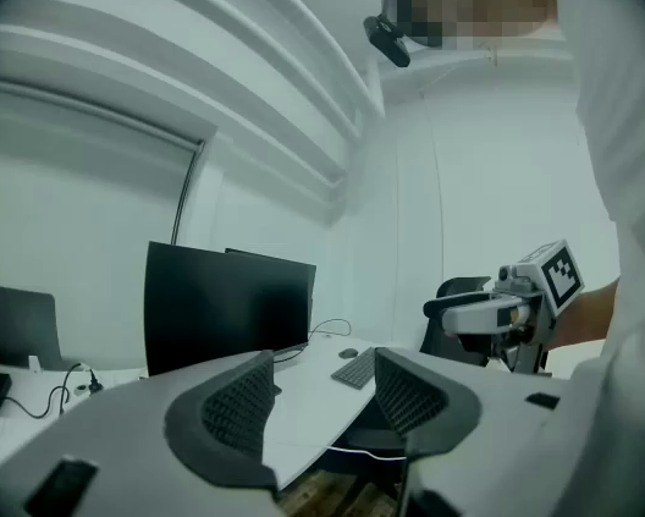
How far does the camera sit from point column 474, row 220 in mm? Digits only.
939
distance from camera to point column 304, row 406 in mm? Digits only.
439
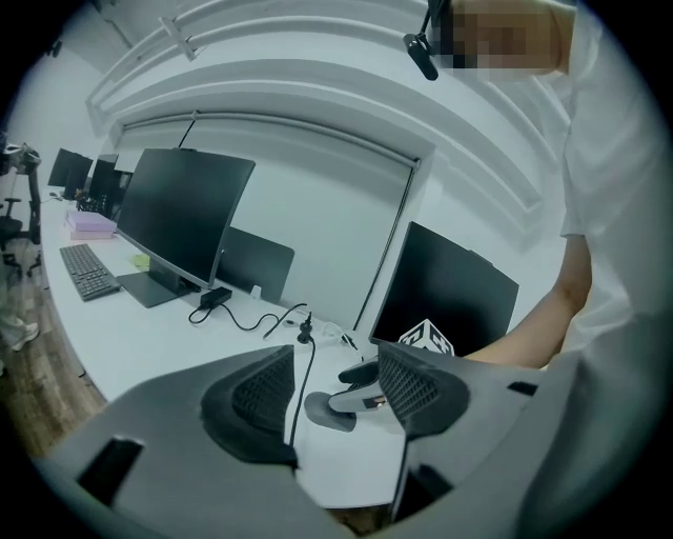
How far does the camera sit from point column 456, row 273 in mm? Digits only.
377
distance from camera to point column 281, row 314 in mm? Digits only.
597
